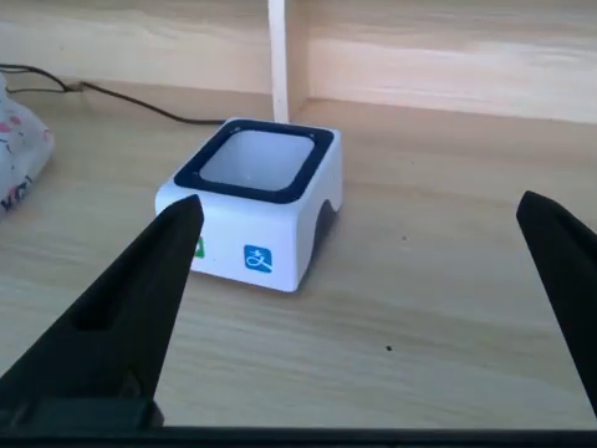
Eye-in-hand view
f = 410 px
camera depth of the scanner seen at column 253, row 204 ... 9.2 in
farther from viewpoint the spot at column 110, row 20 vs the spot at column 292, row 144 ... the spot at column 110, row 20
the spot at column 82, row 158 range from camera ... 14.5 in
the spot at column 571, row 101 to the scanner seen at column 253, row 204 straight line ... 15.7 in
the spot at column 77, row 204 distance to camera ... 12.0 in
measured depth of the spot at column 236, row 34 ... 19.3 in
depth of the spot at column 571, row 101 ... 16.7 in
